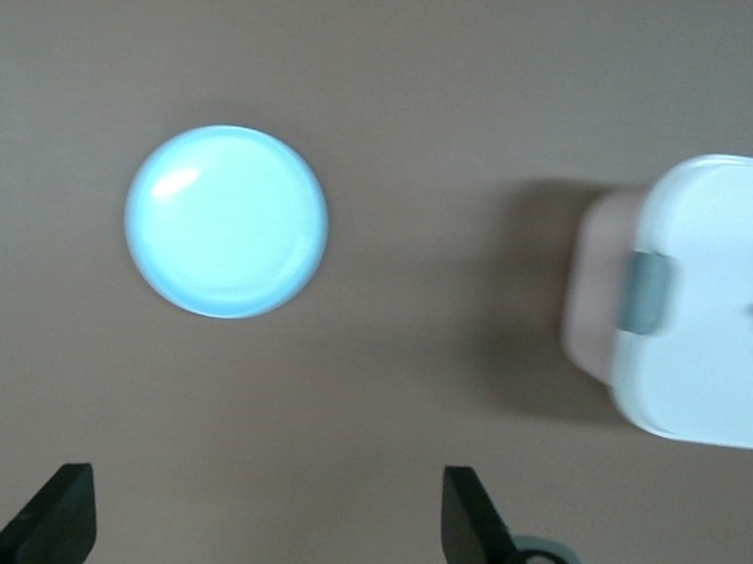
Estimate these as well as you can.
(1) Fingertips to the light blue plate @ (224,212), what's the distance, in centimeters?
Solution: 44.5 cm
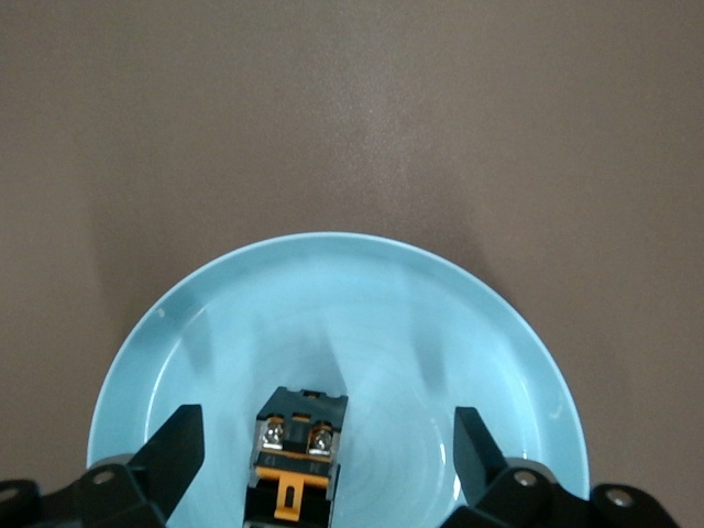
(2) Fingertips to the blue plate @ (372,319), what's the distance, in centimeters?
Solution: 4.6 cm
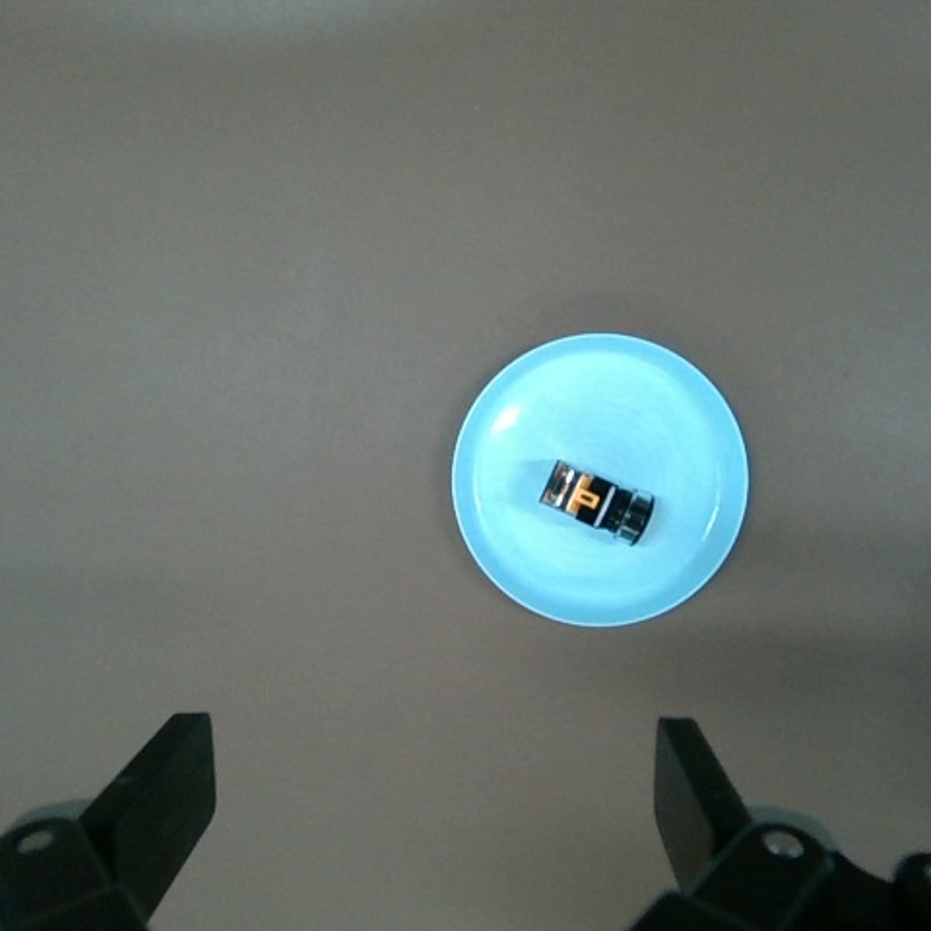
(3) Fingertips to the blue plate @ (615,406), what's the distance, in centimeters?
Solution: 35.2 cm
